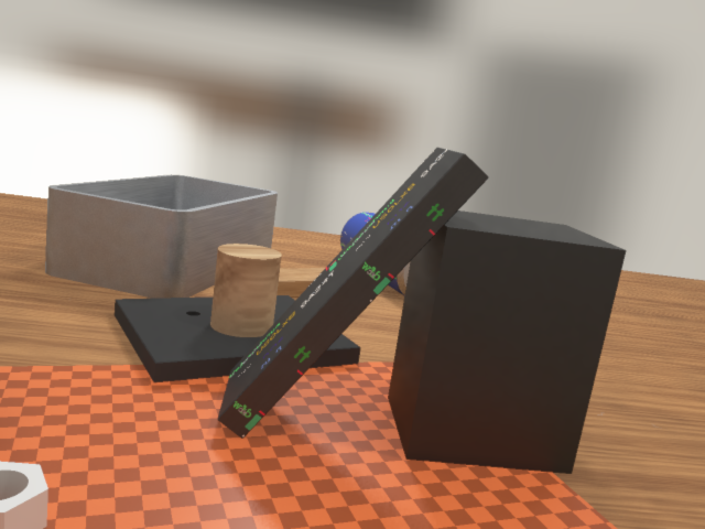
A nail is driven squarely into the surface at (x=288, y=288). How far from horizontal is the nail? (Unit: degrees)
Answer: 0
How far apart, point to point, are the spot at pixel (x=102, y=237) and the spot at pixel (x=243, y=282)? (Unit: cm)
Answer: 14.5
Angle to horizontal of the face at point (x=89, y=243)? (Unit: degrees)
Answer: 90
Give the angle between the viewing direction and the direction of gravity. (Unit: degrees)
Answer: 77
